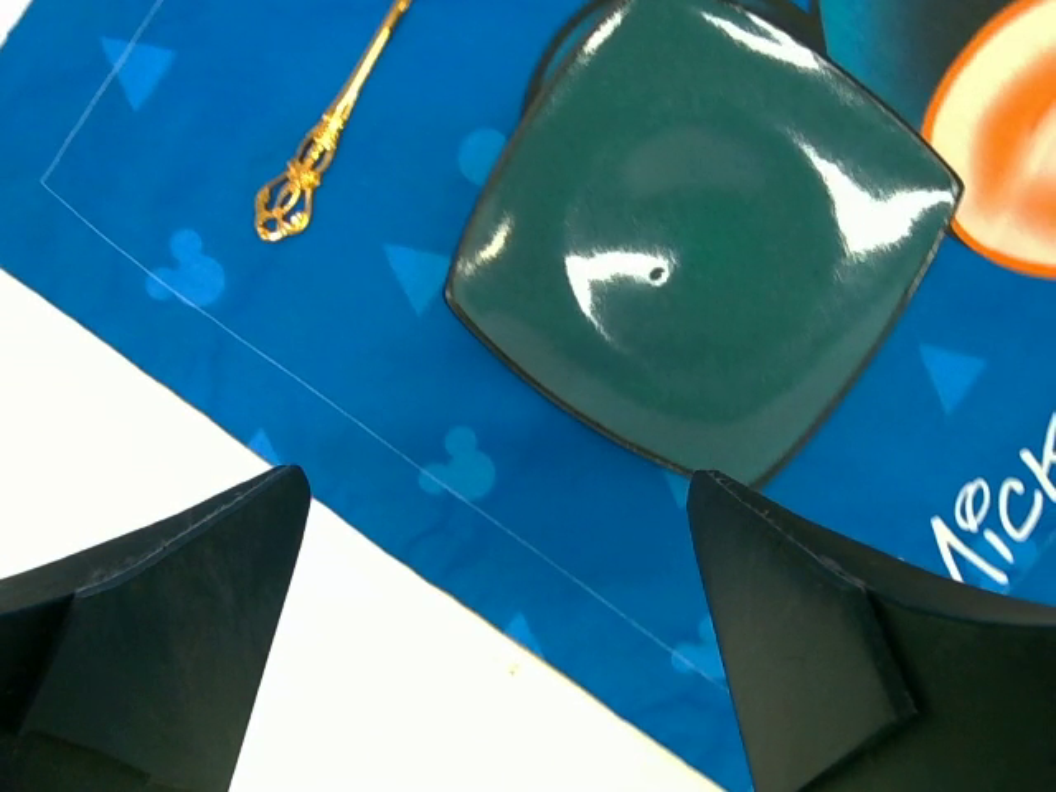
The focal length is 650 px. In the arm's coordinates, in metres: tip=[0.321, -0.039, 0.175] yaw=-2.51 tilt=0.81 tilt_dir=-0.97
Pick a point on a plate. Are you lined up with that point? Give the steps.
Plate: pixel (710, 248)
Going straight down, the gripper lands at: (498, 416)
Offset right in the image ≈ 0.093 m
Offset up in the image ≈ 0.077 m
Image right, in the arm's axes = (cos(yaw), sin(yaw)) = (cos(-2.51), sin(-2.51)) = (-0.807, -0.590)
Image up, in the arm's axes = (-sin(yaw), cos(yaw)) = (0.590, -0.807)
Move = offset right · image right + offset up · image up = 0.093 · (-0.807, -0.590) + 0.077 · (0.590, -0.807) = (-0.030, -0.117) m
New position = tip + move = (0.321, -0.039) + (-0.030, -0.117) = (0.291, -0.156) m
Length of the move = √((-0.030)² + (-0.117)²) = 0.121 m
Lined up (within 0.02 m)? 0.121 ≥ 0.02, so no
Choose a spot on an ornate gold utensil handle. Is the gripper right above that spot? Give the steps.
Ornate gold utensil handle: pixel (330, 132)
Going straight down, the gripper lands at: (498, 416)
Offset right in the image ≈ -0.077 m
Offset up in the image ≈ 0.129 m
Image right, in the arm's axes = (cos(yaw), sin(yaw)) = (cos(-2.51), sin(-2.51)) = (-0.807, -0.590)
Image up, in the arm's axes = (-sin(yaw), cos(yaw)) = (0.590, -0.807)
Move = offset right · image right + offset up · image up = -0.077 · (-0.807, -0.590) + 0.129 · (0.590, -0.807) = (0.138, -0.059) m
New position = tip + move = (0.321, -0.039) + (0.138, -0.059) = (0.459, -0.098) m
Length of the move = √(0.138² + (-0.059)²) = 0.150 m
Lined up (within 0.02 m)? 0.150 ≥ 0.02, so no
